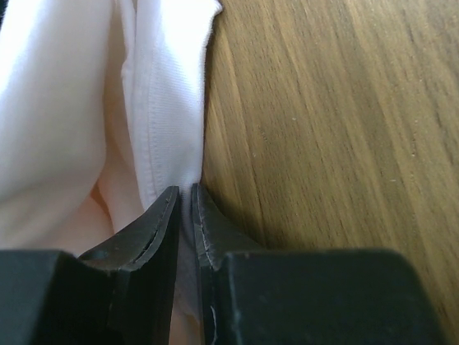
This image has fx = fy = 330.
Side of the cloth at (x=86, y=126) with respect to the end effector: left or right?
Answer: Left for the cloth at (x=86, y=126).
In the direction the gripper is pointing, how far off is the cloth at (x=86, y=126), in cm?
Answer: 2.4 centimeters along the approach axis.
